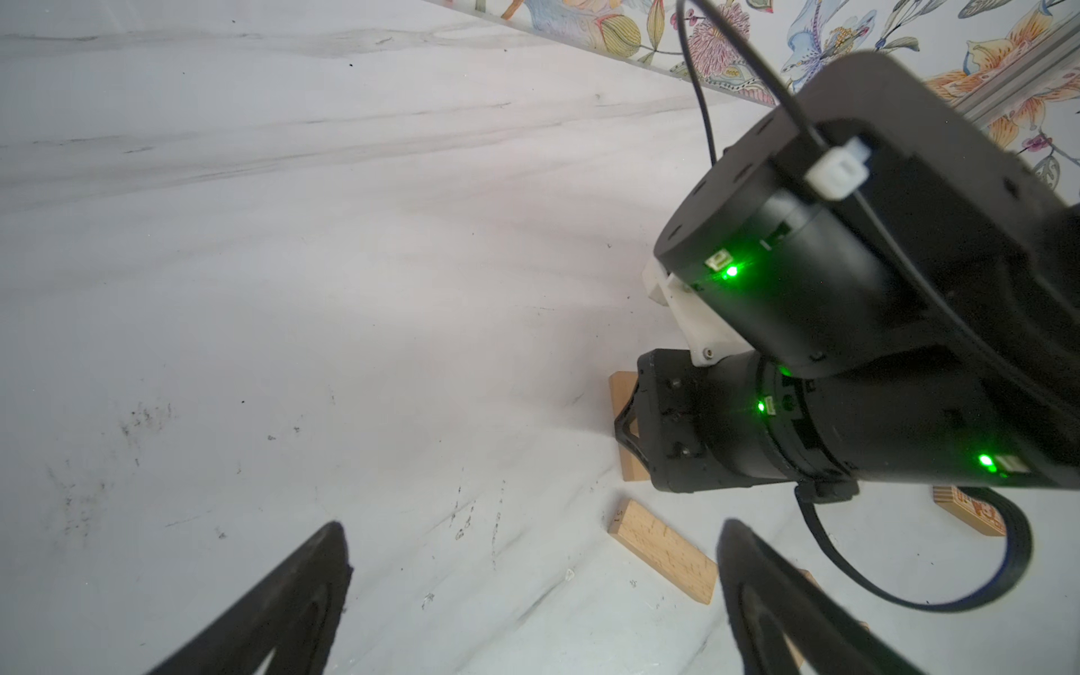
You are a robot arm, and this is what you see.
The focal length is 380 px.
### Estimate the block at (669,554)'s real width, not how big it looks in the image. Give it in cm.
around 2.7 cm

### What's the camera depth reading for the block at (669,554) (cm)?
around 25.4 cm

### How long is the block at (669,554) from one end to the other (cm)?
around 7.9 cm

